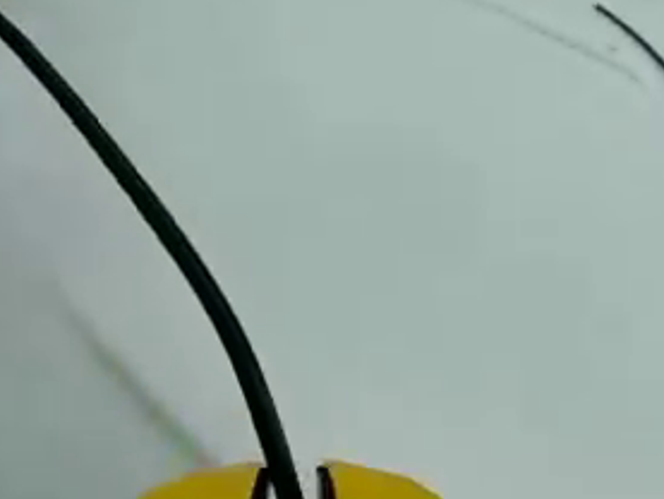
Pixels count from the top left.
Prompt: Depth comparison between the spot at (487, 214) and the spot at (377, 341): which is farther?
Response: The spot at (487, 214).

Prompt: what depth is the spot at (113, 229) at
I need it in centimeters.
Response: Approximately 22.2 cm.

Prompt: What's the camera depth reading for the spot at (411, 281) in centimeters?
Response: Approximately 21.4 cm.

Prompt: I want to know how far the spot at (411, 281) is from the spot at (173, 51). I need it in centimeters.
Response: Approximately 24.6 cm.

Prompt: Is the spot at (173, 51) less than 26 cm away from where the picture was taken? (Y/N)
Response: N.

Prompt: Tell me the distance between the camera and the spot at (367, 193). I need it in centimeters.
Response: Approximately 24.8 cm.

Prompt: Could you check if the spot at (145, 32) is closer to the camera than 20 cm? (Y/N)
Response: N.

